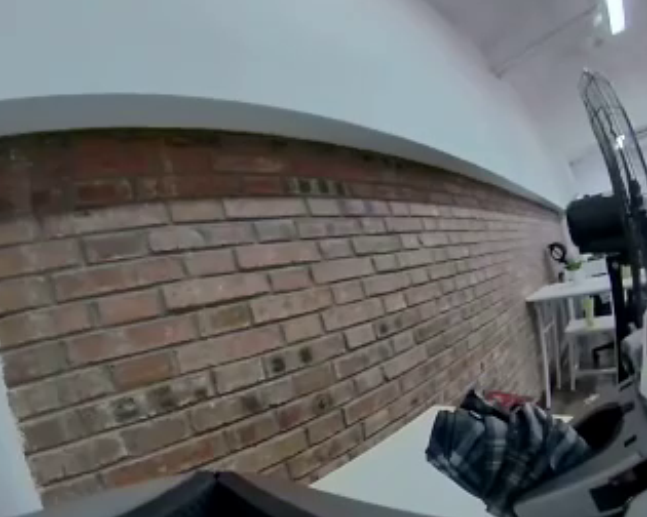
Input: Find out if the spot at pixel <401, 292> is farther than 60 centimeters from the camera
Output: Yes
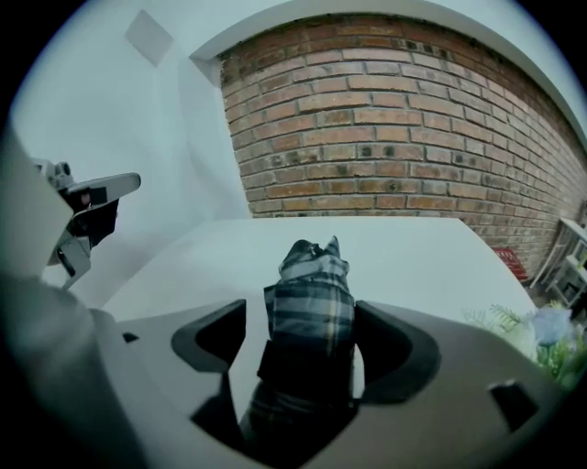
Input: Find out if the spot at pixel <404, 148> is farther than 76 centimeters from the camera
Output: No
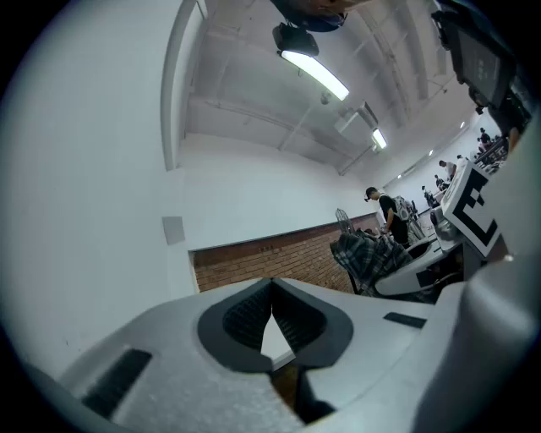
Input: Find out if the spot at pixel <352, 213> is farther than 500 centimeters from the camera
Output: No
